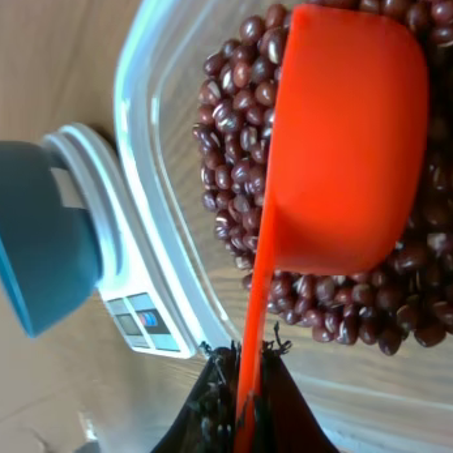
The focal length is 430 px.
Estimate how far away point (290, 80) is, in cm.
8.9
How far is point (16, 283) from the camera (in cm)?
27.8
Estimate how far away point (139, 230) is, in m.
0.324
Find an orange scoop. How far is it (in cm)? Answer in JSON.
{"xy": [351, 109], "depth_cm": 8.8}
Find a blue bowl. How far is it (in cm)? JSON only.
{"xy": [29, 210], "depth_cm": 28.5}
